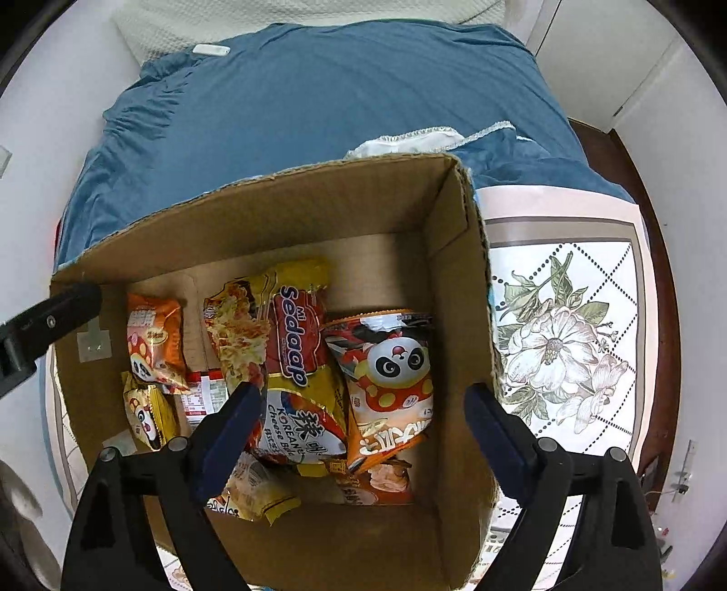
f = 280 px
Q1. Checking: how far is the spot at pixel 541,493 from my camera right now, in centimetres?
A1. Roughly 4.8 centimetres

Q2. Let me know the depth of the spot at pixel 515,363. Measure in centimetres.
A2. Roughly 17.9 centimetres

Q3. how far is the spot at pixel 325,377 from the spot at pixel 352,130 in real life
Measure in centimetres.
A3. Roughly 53.5 centimetres

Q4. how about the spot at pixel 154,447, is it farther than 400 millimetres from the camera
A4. Nope

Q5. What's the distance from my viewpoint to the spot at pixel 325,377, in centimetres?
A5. Roughly 16.8 centimetres

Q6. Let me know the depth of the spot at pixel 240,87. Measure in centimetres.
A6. Roughly 53.3 centimetres

